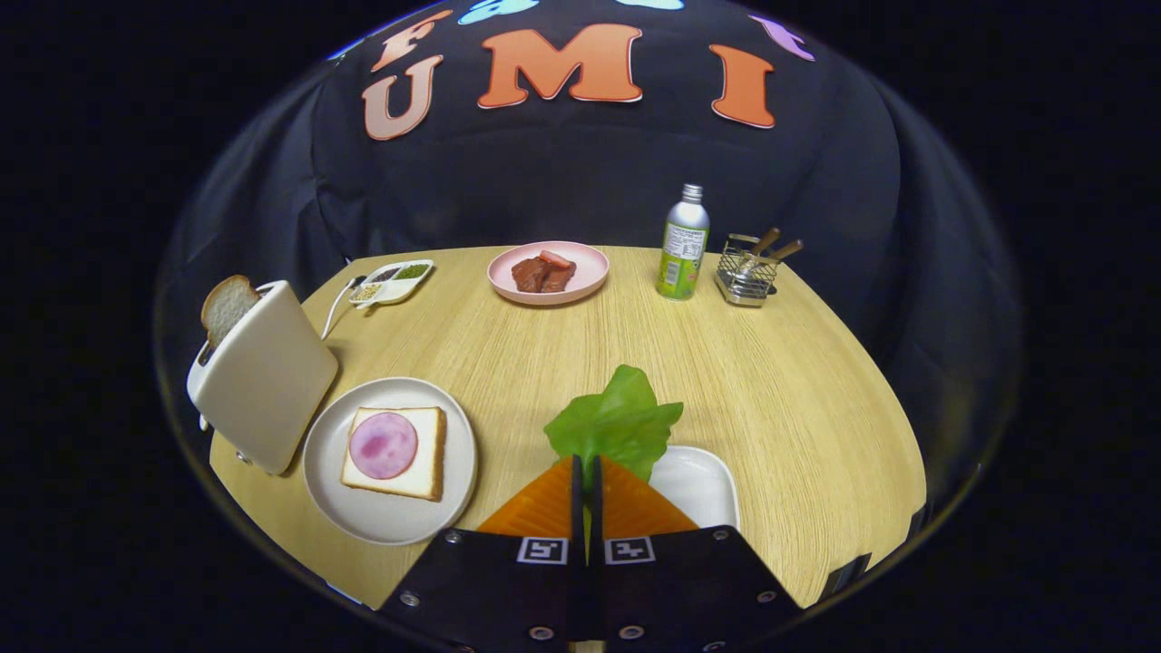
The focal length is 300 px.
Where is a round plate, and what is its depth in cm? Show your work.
Position in the image: (590, 261)
Edges: (487, 273), (607, 273)
Size in pixels = 607 - 487 = 120 px
Actual size ≈ 21.2 cm
Distance from the camera = focal length × actual size / size in pixels = 300 × 21.2 / 120 = 53.0 cm
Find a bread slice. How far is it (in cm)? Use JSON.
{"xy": [417, 483], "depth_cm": 18.4}
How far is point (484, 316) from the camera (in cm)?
42.2
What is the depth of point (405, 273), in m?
0.51
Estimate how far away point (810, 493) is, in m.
0.19
